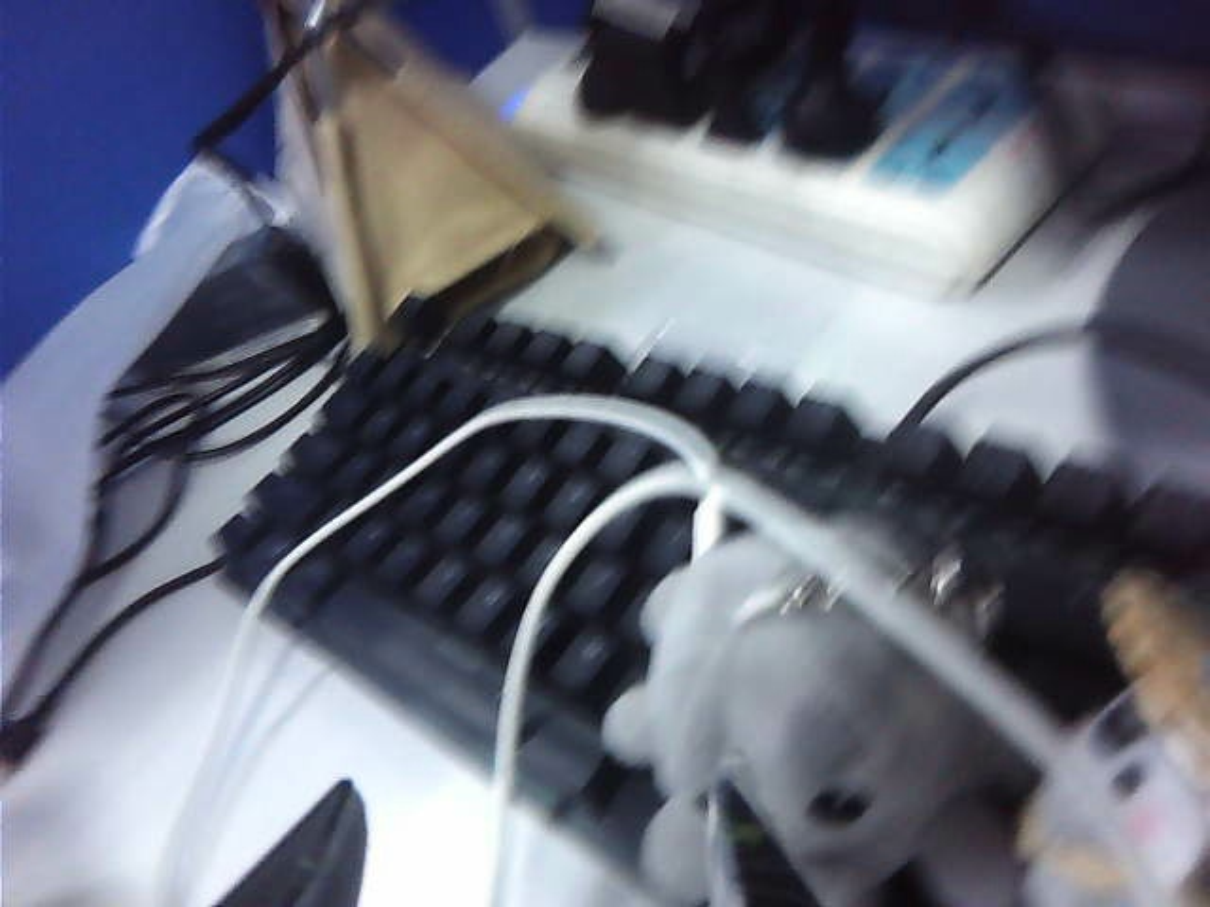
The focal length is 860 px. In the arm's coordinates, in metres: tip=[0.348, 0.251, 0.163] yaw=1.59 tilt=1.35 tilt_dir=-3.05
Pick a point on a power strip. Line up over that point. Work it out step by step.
Power strip: at (878, 216)
Going straight down, the gripper lands: below the picture
Offset right in the picture: about 0.073 m
Offset up in the picture: about 0.236 m
Picture right, in the arm's axes = (cos(yaw), sin(yaw)) = (cos(1.59), sin(1.59)) = (-0.019, 1.000)
Picture up, in the arm's axes = (-sin(yaw), cos(yaw)) = (-1.000, -0.019)
Move = offset right * picture right + offset up * picture up = 0.073 * (-0.019, 1.000) + 0.236 * (-1.000, -0.019) = (-0.237, 0.069) m
New position = tip + move = (0.348, 0.251) + (-0.237, 0.069) = (0.111, 0.320) m
Distance to move = sqrt((-0.237)^2 + 0.069^2) = 0.247 m
Lined up already (within 0.02 m)? 0.247 >= 0.02, so no
